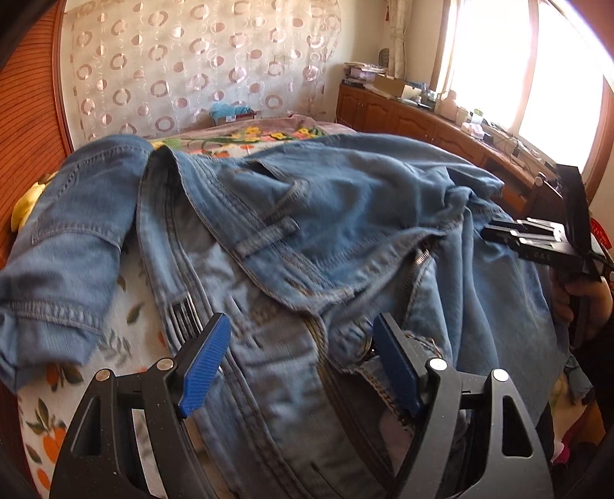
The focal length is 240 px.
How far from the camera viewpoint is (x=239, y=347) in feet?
0.395

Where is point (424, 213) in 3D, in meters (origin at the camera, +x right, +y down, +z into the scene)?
(0.118, -0.043, 0.203)

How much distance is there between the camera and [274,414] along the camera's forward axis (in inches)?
3.77

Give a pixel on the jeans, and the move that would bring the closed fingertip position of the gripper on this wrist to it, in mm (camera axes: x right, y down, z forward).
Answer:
(307, 238), offset (5, -49, 43)

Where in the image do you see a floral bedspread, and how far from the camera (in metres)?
(127, 330), 0.119 metres

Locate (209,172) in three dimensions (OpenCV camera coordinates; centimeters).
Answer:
(-8.1, -7.6, 19.1)

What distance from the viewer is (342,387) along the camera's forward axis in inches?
4.34

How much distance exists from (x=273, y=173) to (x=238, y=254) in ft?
0.360

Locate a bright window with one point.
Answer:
(518, 65)

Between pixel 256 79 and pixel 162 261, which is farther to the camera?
pixel 256 79

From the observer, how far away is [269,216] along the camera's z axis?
0.177 meters

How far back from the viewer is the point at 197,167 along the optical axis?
0.606 feet

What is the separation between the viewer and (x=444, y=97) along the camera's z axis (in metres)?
1.113

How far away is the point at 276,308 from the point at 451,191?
0.737 feet

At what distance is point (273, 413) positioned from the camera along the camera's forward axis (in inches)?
3.78

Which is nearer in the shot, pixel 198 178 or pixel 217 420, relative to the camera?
pixel 217 420

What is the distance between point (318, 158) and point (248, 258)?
0.161m

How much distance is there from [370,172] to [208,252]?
18.2 centimetres

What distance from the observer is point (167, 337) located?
0.119 m

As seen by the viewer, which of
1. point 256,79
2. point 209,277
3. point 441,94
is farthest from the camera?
point 256,79
